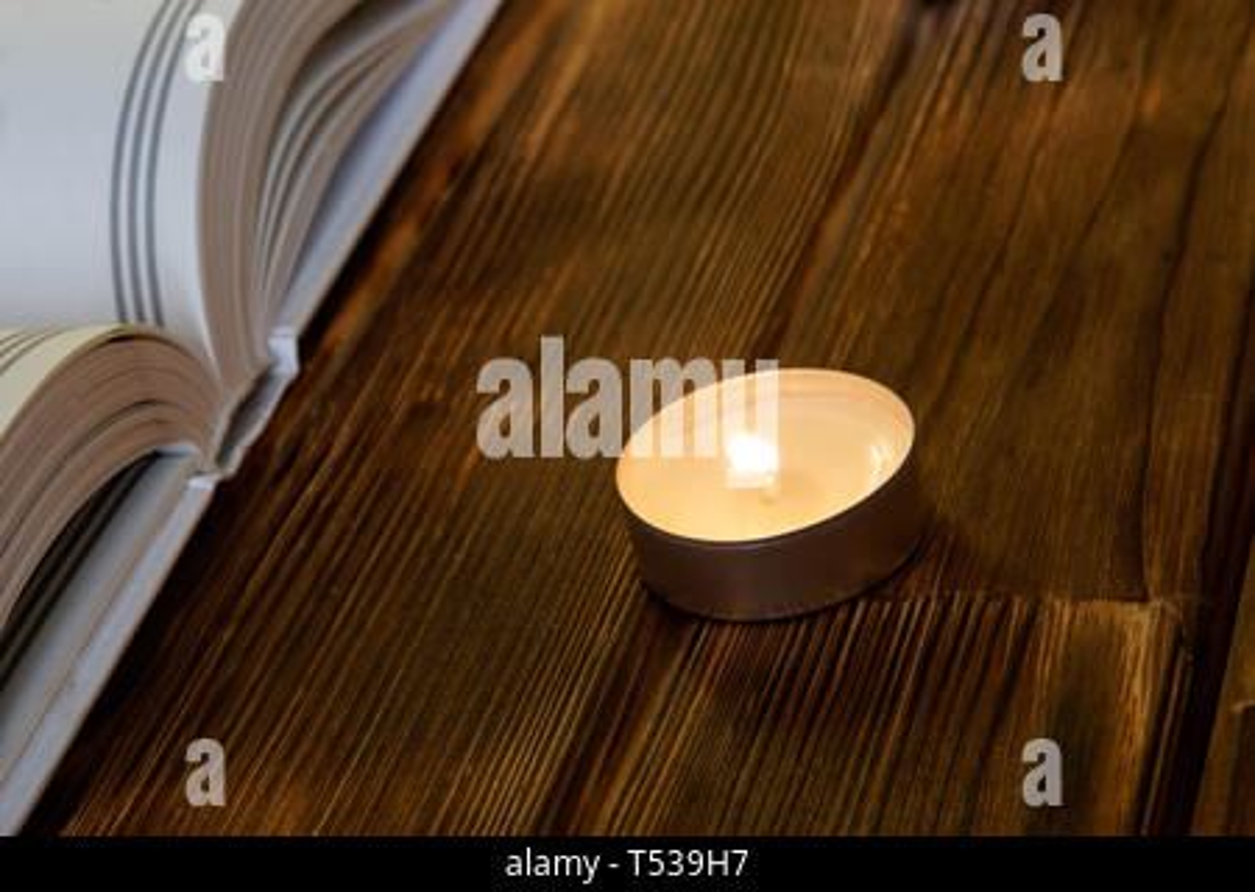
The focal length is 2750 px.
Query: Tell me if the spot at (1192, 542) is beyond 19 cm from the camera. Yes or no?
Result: Yes.
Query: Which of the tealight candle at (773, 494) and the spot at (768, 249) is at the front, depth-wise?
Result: The tealight candle at (773, 494).
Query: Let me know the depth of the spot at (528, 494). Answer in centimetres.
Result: 37.4 cm.
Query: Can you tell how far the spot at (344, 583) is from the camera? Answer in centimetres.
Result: 36.5 cm.
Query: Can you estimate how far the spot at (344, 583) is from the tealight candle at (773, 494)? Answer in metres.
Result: 0.059 m.
